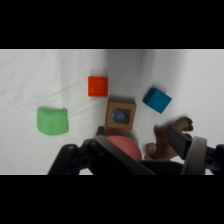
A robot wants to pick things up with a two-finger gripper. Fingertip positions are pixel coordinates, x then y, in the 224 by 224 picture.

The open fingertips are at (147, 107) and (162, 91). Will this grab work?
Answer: Yes

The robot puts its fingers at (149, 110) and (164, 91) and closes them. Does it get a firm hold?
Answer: Yes

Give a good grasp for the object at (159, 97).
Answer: [[148, 112], [162, 87]]

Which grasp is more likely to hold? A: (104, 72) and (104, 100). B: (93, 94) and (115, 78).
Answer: A

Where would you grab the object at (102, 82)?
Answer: [[86, 86], [111, 86]]

